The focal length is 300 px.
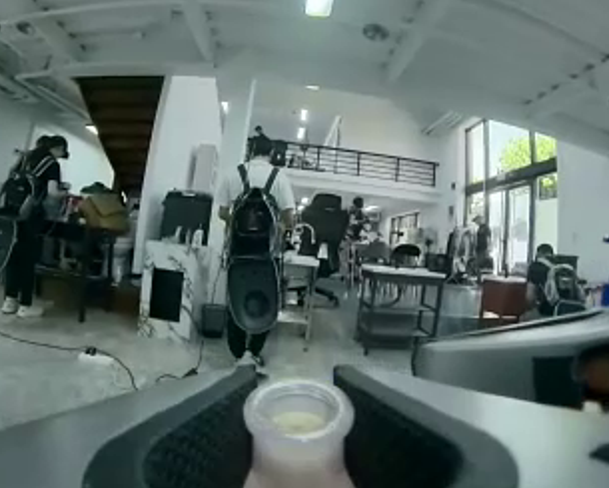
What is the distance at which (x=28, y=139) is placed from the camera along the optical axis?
3.663m

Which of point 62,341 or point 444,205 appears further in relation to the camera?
point 444,205

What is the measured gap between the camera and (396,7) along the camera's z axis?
81.91 inches

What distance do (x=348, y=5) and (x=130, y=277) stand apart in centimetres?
358.5

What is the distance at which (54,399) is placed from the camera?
1.295 meters

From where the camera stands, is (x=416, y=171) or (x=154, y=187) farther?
(x=416, y=171)

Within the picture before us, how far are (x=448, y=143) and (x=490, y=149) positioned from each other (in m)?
0.979

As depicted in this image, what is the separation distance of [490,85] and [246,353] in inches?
152.56

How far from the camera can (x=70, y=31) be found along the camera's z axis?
2425mm

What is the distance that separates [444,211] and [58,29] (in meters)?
6.471

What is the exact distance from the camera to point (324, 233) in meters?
3.221

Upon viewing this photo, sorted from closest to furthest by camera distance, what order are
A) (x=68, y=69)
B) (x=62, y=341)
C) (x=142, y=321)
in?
(x=62, y=341), (x=142, y=321), (x=68, y=69)

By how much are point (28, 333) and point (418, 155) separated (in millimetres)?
5903

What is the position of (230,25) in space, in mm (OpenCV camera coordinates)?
(-733, -2192, 2526)

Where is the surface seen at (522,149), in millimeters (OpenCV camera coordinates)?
(4234, -1749, 4978)

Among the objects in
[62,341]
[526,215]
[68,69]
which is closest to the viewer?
[62,341]

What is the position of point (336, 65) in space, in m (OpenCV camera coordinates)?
(0.374, -1.991, 3.023)

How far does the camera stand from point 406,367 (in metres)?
2.593

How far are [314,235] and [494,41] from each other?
2655mm

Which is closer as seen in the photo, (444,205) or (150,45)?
(150,45)

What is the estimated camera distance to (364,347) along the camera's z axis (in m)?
2.956

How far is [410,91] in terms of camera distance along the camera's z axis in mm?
3099

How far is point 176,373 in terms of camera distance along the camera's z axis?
198.5 cm
